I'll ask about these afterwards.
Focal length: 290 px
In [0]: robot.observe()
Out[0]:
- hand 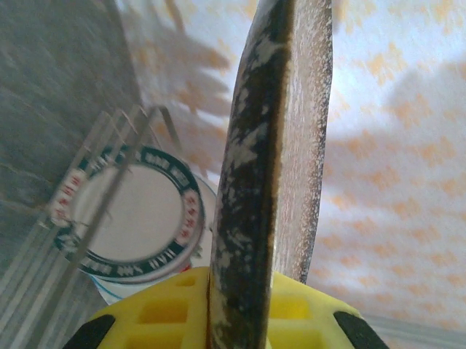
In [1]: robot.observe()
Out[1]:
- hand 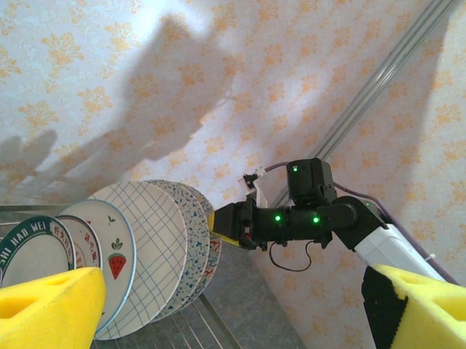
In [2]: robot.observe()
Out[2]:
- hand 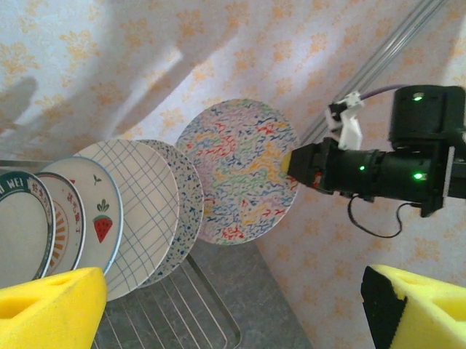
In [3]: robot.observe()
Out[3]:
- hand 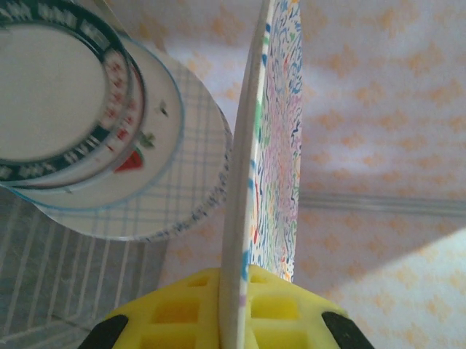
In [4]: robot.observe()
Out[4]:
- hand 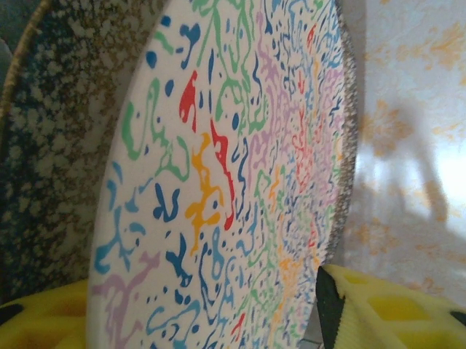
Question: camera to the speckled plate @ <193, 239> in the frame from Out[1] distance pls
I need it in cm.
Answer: Around 49.2 cm.

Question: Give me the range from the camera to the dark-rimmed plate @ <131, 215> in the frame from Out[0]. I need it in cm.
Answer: Around 35.8 cm.

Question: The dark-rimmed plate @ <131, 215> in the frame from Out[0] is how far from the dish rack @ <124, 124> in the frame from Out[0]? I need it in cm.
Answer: Around 14.1 cm.

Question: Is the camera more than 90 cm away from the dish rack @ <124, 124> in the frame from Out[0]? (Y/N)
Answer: N.

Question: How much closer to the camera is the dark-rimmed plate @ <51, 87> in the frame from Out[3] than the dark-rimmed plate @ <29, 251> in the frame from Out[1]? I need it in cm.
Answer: 15.2 cm.

